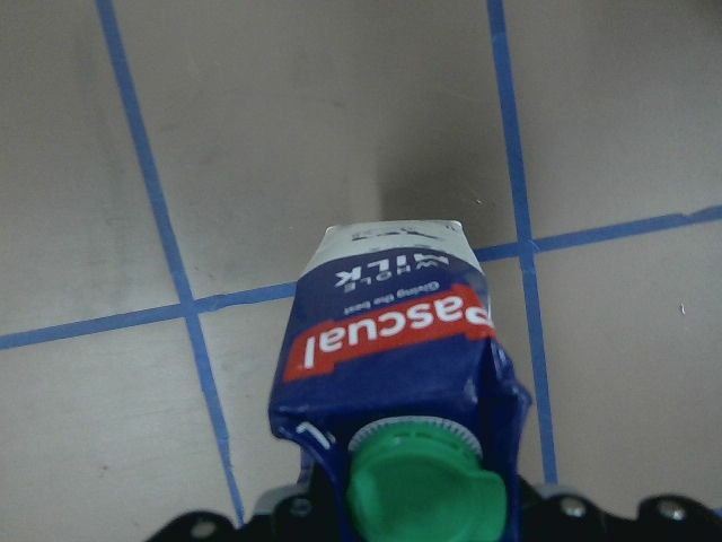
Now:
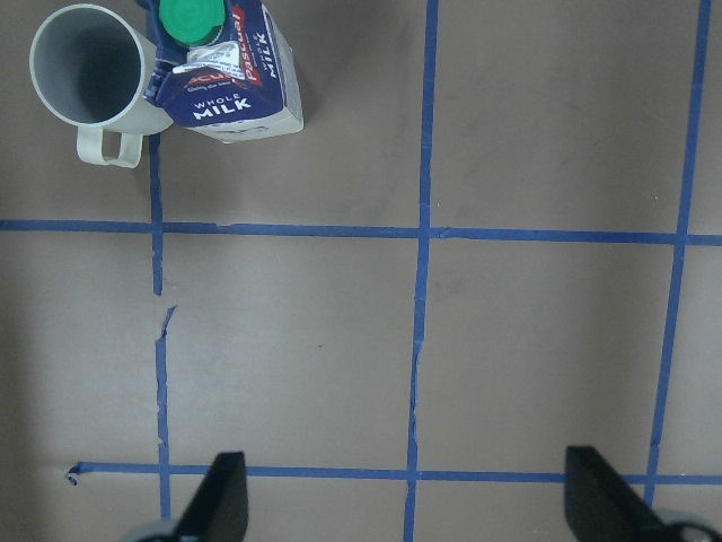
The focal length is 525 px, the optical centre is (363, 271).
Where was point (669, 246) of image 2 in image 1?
[512, 260]
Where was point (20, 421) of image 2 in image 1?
out of view
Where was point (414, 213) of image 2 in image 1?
[169, 287]
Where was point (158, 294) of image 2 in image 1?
out of view
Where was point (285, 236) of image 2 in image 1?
[18, 349]
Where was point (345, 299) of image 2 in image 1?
[117, 409]
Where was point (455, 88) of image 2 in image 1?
[171, 115]
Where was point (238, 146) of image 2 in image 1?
out of view
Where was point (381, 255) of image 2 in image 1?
[144, 347]
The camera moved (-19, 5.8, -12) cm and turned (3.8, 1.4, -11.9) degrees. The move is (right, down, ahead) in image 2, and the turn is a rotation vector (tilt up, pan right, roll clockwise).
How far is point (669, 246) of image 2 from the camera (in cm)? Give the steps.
Same point in image 1: (512, 260)
Lens distortion: small
Corrected for the turn = (512, 260) rotated by (-3.8, -1.4, 11.9) degrees = (494, 324)
Shift in x = 494 - 669 = -175 px
Pixels from centre = 494 - 363 = 131 px
Depth = (focal length * move right - pixels from centre * move ahead) / shift = (525 * (-19) - 131 * (-12)) / (-175) = (-9975 - (-1572)) / (-175) = -8403 / (-175) = 48.0 cm
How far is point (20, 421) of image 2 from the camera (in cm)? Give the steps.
Same point in image 1: out of view, so can't triangulate
Depth by eye: about 51.0 cm
